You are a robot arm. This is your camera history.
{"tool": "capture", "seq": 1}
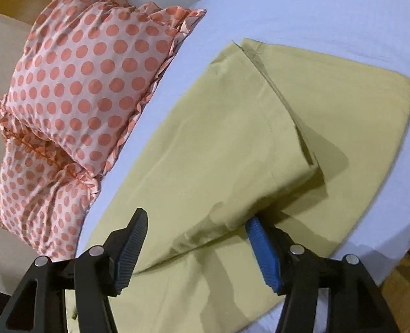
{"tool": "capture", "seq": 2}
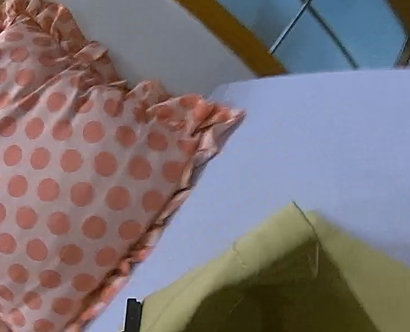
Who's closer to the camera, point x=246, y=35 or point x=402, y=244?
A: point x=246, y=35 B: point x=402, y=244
B: point x=402, y=244

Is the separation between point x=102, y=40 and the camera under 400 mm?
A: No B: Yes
A: No

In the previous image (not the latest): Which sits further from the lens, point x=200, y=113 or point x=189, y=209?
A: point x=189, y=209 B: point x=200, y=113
B: point x=200, y=113

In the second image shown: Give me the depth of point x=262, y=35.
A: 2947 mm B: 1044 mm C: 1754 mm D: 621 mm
B: 1044 mm

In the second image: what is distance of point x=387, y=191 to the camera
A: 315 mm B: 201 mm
B: 201 mm

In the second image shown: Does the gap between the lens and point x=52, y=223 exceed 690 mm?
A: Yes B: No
B: No

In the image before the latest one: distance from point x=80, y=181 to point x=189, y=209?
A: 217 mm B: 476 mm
B: 476 mm

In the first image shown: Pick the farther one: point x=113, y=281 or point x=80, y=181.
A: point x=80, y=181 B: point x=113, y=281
A: point x=80, y=181

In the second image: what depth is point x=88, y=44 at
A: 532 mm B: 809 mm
A: 532 mm

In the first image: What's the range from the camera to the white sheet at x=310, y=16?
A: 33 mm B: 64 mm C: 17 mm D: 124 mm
D: 124 mm

